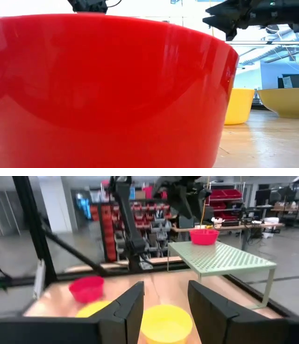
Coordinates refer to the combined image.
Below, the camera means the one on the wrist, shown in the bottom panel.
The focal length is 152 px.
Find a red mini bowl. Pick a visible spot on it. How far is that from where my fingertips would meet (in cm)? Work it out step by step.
Where the fingertips would meet: pixel (164, 286), depth: about 10.9 cm
Red mini bowl: pixel (203, 236), depth: about 59.0 cm
Ahead = object depth - fingertip depth = 59.0 - 10.9 = 48.1 cm
Right of the fingertips: about 19.8 cm
Down from the fingertips: about -11.6 cm
Total distance = sqrt(ahead^2 + right^2 + down^2) = sqrt(48.1^2 + 19.8^2 + (-11.6)^2) = 53.3 cm
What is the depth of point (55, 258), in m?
3.19
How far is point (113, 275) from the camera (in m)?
0.67
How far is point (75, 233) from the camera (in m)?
5.13
